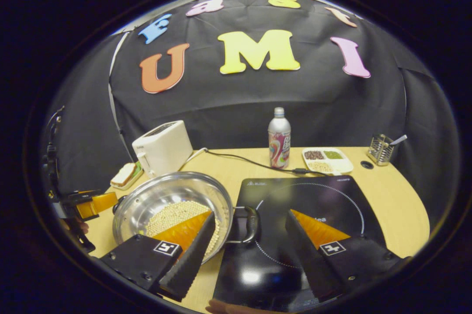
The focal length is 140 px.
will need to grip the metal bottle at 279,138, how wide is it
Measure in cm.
6.4 centimetres, roughly.
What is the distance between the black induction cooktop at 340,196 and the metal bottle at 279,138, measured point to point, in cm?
~23.2 centimetres
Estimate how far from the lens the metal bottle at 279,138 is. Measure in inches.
14.9 inches, roughly.
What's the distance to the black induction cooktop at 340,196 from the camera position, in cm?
It's roughly 24.3 centimetres from the lens.
